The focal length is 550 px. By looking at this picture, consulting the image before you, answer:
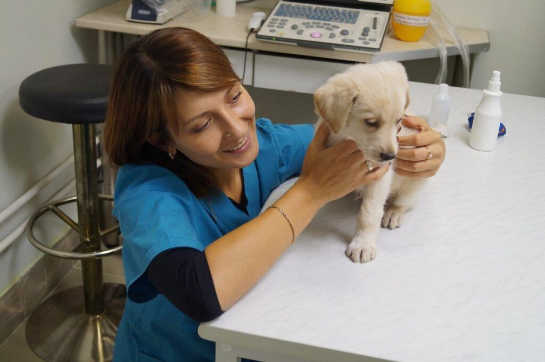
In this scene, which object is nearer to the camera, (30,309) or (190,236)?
(190,236)

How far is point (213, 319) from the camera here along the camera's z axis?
841mm

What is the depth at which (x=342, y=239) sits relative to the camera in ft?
3.53

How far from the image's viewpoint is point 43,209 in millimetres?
1945

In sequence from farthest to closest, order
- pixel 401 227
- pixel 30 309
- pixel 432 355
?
pixel 30 309 → pixel 401 227 → pixel 432 355

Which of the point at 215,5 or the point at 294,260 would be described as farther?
the point at 215,5

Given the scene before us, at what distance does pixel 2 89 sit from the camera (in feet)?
5.84

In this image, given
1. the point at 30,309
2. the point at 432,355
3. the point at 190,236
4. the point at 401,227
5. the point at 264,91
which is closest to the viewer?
the point at 432,355

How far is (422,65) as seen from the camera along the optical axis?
249cm

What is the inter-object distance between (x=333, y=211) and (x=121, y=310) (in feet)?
4.01

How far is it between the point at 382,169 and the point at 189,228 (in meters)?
0.40

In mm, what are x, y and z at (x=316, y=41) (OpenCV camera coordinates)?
(154, -482, 1907)

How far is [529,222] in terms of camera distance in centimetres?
113

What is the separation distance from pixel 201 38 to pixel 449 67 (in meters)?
1.68

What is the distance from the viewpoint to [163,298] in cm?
108

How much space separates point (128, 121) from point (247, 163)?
0.24 meters

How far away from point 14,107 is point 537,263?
1.65 metres

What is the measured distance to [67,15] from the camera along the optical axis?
6.91 feet

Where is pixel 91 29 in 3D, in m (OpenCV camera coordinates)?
(-0.75, -0.63, 2.28)

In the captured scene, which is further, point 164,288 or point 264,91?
point 264,91

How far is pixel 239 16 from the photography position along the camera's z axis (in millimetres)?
2318

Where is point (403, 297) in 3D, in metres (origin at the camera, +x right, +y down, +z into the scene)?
(0.22, 0.19, 0.91)

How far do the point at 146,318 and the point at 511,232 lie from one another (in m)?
0.75
